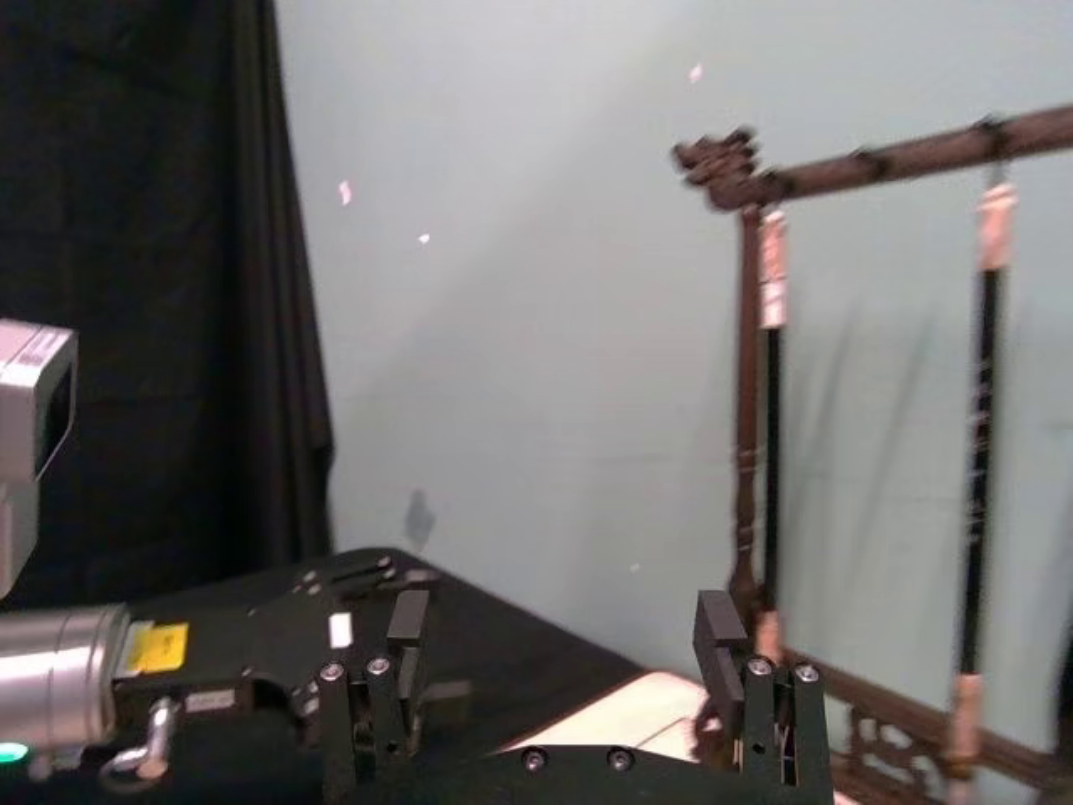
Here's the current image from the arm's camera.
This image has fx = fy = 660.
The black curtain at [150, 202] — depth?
Approximately 84.3 centimeters.
